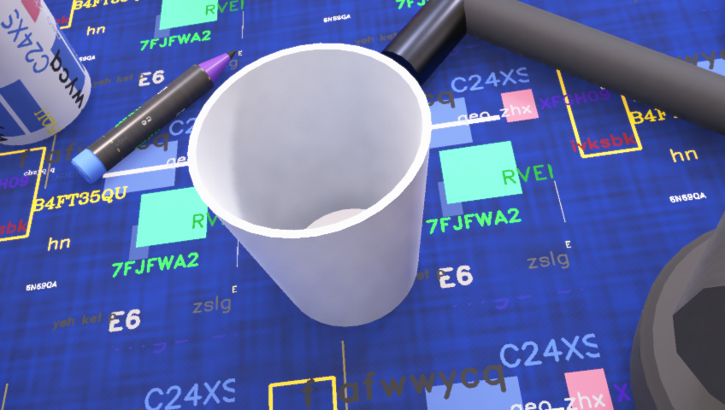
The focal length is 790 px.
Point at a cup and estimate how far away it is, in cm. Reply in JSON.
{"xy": [321, 171], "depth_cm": 35.2}
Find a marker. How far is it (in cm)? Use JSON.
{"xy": [149, 118], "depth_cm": 41.0}
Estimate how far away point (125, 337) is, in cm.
35.6
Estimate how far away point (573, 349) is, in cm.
32.2
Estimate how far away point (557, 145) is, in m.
0.379
